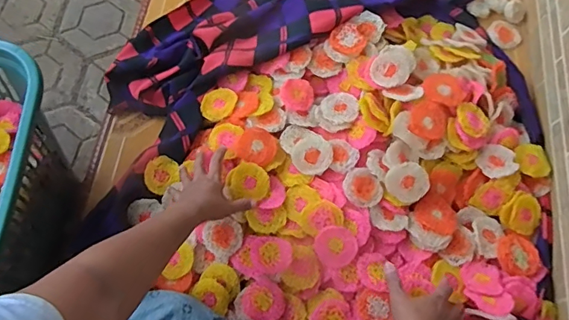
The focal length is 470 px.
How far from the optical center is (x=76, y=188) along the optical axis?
82.4 centimetres

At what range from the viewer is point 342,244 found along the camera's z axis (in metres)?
0.726

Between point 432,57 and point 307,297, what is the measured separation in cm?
48.6

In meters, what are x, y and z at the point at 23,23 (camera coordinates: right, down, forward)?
(-0.596, -0.312, 0.996)

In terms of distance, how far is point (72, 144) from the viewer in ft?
2.958

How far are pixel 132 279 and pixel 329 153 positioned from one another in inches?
16.69

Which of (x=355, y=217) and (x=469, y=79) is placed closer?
(x=355, y=217)

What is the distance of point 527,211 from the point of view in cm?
81.1

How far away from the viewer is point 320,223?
29.19 inches

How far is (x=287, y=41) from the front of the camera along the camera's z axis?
849 millimetres

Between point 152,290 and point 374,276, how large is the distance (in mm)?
333

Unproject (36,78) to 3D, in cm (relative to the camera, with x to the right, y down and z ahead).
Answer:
(-33.9, -11.1, 59.8)

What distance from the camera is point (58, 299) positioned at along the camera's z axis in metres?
0.366

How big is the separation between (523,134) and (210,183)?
1.816 feet

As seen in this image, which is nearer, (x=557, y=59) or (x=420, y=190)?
(x=420, y=190)

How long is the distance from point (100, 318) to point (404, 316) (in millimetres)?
377

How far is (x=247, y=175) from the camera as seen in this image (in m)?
0.758

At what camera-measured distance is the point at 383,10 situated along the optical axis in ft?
2.968

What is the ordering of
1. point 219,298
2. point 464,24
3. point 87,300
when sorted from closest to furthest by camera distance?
point 87,300
point 219,298
point 464,24

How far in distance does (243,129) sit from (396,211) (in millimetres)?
280

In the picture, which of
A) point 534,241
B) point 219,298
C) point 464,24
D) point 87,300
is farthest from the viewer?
point 464,24

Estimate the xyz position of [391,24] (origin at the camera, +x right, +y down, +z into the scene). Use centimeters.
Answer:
(19.6, -25.4, 90.7)

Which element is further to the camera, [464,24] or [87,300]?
[464,24]
